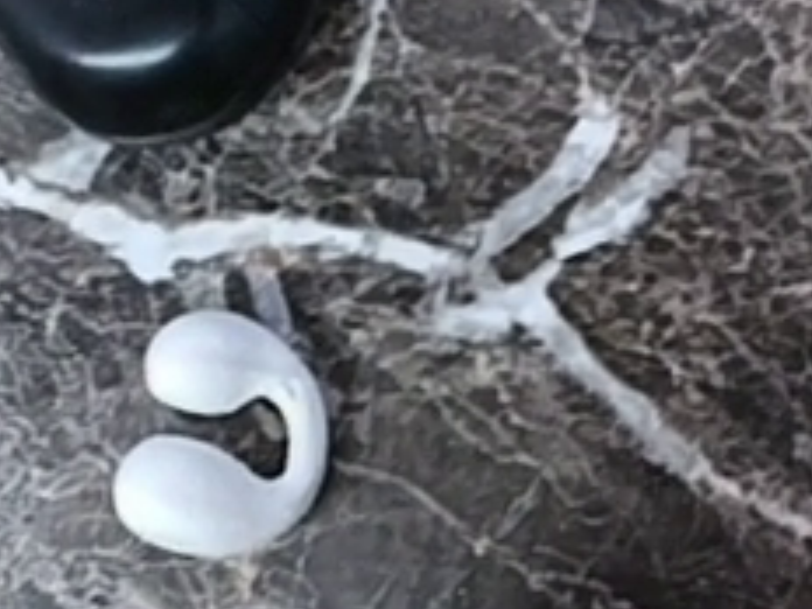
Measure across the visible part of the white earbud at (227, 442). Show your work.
Real size ≈ 2.6 cm
Edges: (200, 555), (257, 324)
Apparent size = √((257 - 200)² + (555 - 324)²) = 238 px
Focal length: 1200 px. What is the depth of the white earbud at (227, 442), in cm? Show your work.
Depth = focal length · real size / apparent size = 1200 · 2.6 / 238 = 13.1 cm
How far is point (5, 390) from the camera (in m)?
0.15
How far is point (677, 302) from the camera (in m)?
0.13
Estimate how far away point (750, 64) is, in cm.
12.9
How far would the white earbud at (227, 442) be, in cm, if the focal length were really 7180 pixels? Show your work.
Depth = focal length · real size / apparent size = 7180 · 2.6 / 238 = 78.4 cm
